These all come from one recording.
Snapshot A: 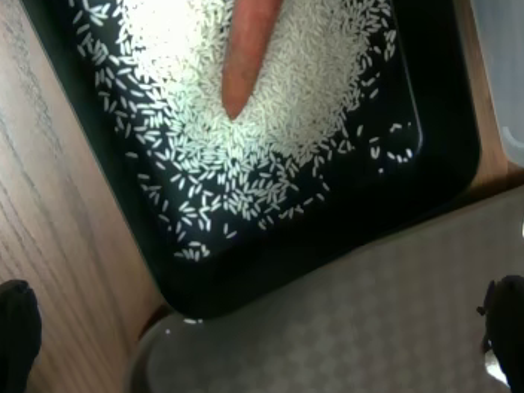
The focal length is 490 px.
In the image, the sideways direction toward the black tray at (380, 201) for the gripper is right.
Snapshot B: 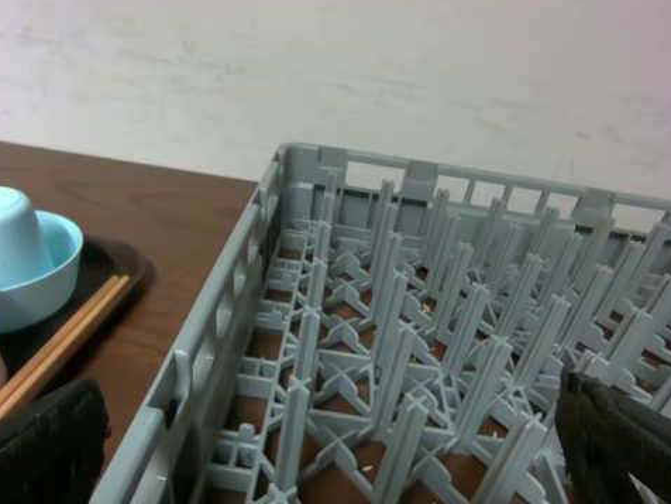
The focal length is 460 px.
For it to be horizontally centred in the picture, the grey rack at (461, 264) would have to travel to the left.
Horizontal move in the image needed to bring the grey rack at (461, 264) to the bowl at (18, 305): left.
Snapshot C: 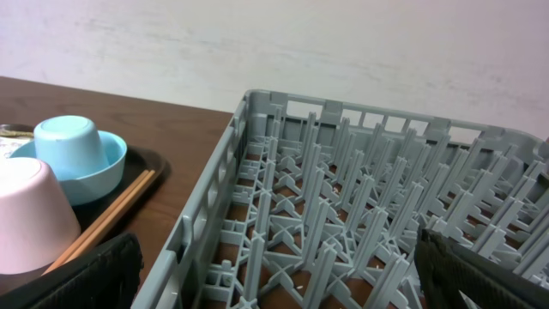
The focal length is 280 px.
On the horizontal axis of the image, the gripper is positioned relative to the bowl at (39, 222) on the right.
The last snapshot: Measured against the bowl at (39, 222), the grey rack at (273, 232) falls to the right in the image.
